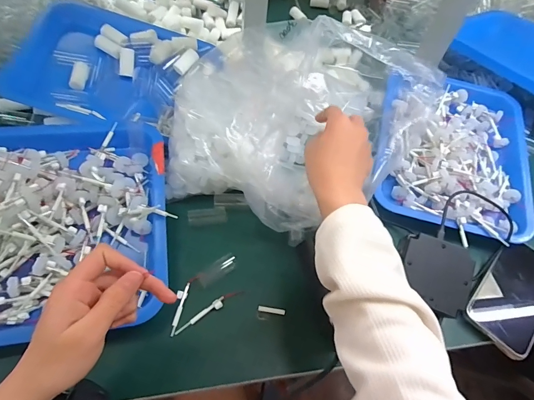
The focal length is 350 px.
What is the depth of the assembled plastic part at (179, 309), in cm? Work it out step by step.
Edges: (186, 283), (172, 336)
Real size ≈ 6.2 cm
Apparent size = sqrt((186 - 172)^2 + (336 - 283)^2) = 55 px
Distance from the camera = focal length * real size / apparent size = 350 * 6.2 / 55 = 39.5 cm
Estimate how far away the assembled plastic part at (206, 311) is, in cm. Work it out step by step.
Edges: (176, 335), (234, 292)
Real size ≈ 8.2 cm
Apparent size = sqrt((234 - 176)^2 + (335 - 292)^2) = 72 px
Distance from the camera = focal length * real size / apparent size = 350 * 8.2 / 72 = 39.9 cm
